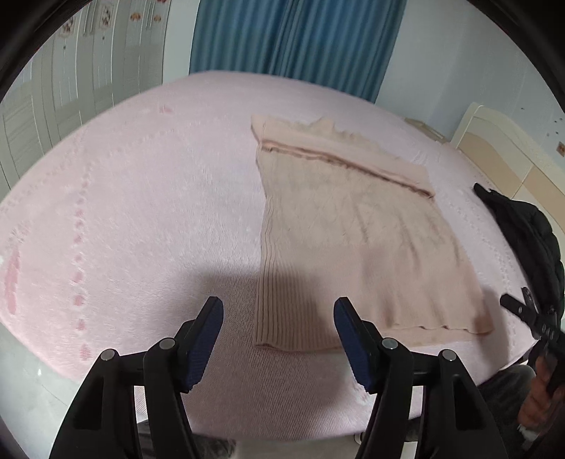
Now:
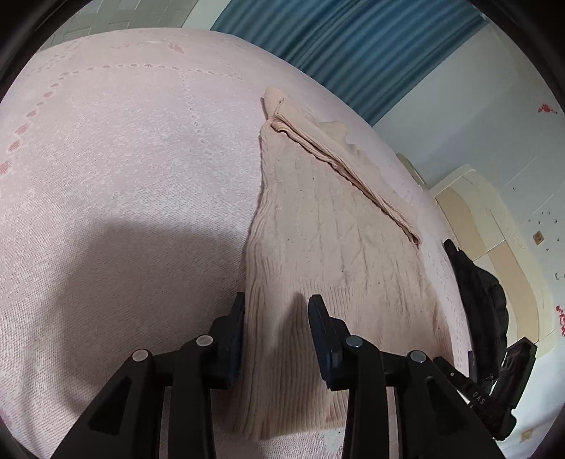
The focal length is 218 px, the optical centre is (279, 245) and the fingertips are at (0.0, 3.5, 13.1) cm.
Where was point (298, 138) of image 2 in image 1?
[286, 149]
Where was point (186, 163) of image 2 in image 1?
[204, 202]
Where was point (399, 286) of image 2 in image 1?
[412, 240]
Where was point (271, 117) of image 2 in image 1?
[261, 141]
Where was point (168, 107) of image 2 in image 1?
[180, 166]
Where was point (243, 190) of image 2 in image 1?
[251, 205]
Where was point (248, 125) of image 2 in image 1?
[244, 155]
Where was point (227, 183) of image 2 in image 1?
[236, 205]
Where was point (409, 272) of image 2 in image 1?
[422, 225]
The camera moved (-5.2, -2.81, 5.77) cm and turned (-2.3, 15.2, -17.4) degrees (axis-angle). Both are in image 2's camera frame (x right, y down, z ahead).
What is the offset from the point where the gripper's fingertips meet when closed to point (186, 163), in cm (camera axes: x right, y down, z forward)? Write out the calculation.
Match in image 1: (204, 202)
Lens distortion: too large to triangulate
Estimated depth ≈ 14.9 cm
Right of the camera ≈ -7.2 cm
Down from the camera ≈ -6.3 cm
Offset = (right, down, depth) − fingertips = (-7.2, -6.3, 14.9) − (0.0, 3.5, 13.1) = (-7.2, -9.8, 1.8) cm
Would the fingertips close on that exact spot? no
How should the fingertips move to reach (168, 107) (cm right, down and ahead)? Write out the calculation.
Match in image 1: (180, 166)
Lens distortion: too large to triangulate
Estimated depth ≈ 17.2 cm
Right of the camera ≈ -11.6 cm
Down from the camera ≈ -14.5 cm
Offset = (right, down, depth) − fingertips = (-11.6, -14.5, 17.2) − (0.0, 3.5, 13.1) = (-11.6, -18.0, 4.1) cm
Would the fingertips close on that exact spot? no
